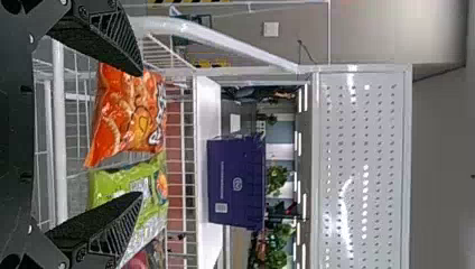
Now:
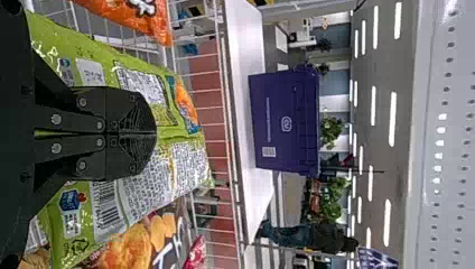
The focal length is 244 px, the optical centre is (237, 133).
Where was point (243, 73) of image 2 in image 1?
[203, 138]
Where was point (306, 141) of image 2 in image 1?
[253, 200]
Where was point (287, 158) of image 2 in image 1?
[236, 214]
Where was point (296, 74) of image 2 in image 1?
[246, 142]
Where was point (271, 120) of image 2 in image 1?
[224, 180]
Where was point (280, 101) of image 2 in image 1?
[233, 164]
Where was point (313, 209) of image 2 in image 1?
[259, 257]
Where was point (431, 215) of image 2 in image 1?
out of view
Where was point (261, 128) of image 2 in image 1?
[215, 186]
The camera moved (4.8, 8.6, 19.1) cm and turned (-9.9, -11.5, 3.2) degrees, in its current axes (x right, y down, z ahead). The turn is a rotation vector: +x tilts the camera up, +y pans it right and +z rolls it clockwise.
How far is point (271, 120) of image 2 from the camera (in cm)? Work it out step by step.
Match in image 1: (224, 180)
Lens distortion: small
Corrected for the turn = (224, 180) rotated by (9.9, 11.5, -3.2) degrees = (275, 137)
Disparity in y = 137 - 120 = 17 px
Pixels from centre = 137 - 133 = 4 px
Depth = (focal length · move down - pixels from centre · move ahead) / disparity = (244 · 8.6 - 4 · 19.1) / 17 = (2098.4 - 76.4) / 17 = 2022 / 17 = 118.9 cm
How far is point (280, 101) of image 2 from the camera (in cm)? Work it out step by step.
Match in image 1: (233, 164)
Lens distortion: small
Corrected for the turn = (233, 164) rotated by (9.9, 11.5, -3.2) degrees = (283, 121)
Disparity in y = 121 - 101 = 20 px
Pixels from centre = 121 - 133 = -12 px
Depth = (focal length · move down - pixels from centre · move ahead) / disparity = (244 · 8.6 - (-12) · 19.1) / 20 = (2098.4 - (-229.2)) / 20 = 2327.6 / 20 = 116.4 cm
